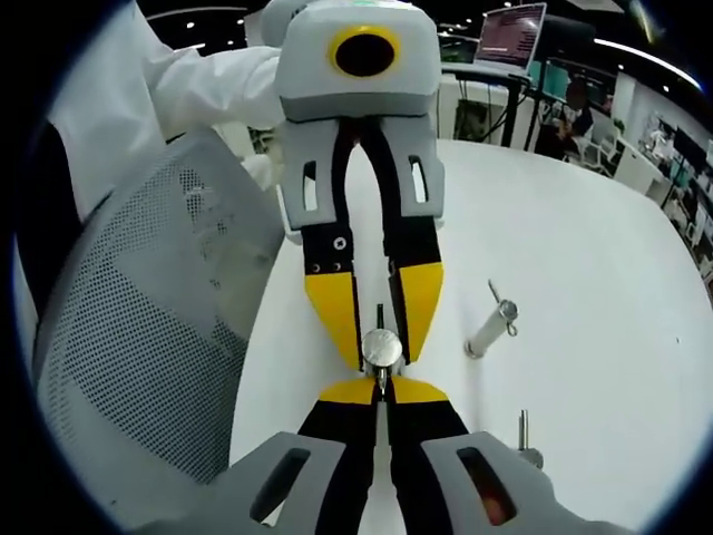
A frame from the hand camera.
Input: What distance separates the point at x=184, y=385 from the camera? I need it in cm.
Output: 14.3 cm
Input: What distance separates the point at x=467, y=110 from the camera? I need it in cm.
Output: 164.7 cm
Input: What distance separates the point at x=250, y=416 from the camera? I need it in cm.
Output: 13.8 cm
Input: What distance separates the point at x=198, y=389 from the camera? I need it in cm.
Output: 15.5 cm
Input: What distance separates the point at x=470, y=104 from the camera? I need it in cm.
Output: 156.8 cm
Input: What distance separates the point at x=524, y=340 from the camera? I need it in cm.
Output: 16.4 cm
